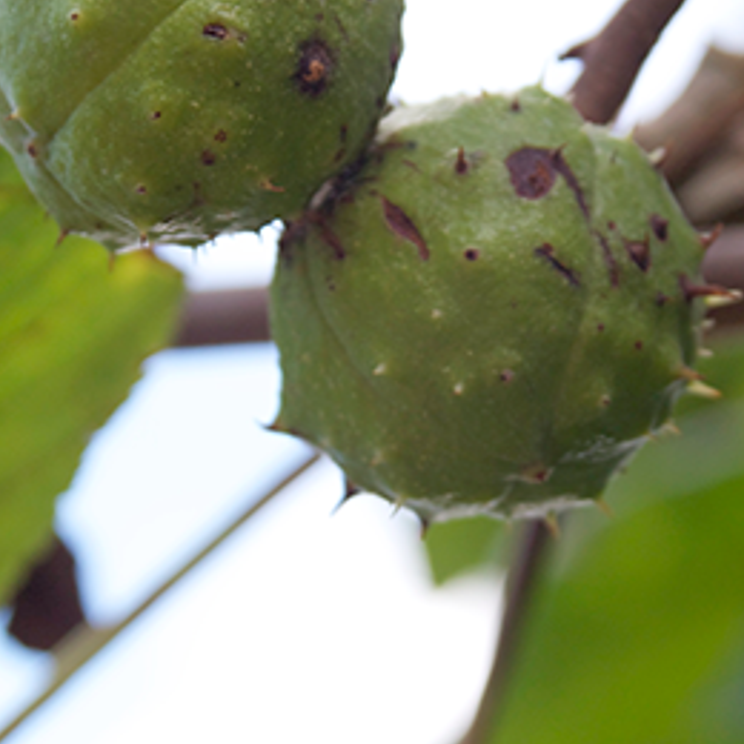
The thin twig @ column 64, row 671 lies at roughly 30 cm from the camera.
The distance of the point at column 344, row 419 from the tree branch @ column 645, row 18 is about 5 cm.
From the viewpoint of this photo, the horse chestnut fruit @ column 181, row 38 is 22 cm away.
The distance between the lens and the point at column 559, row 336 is 23 cm.
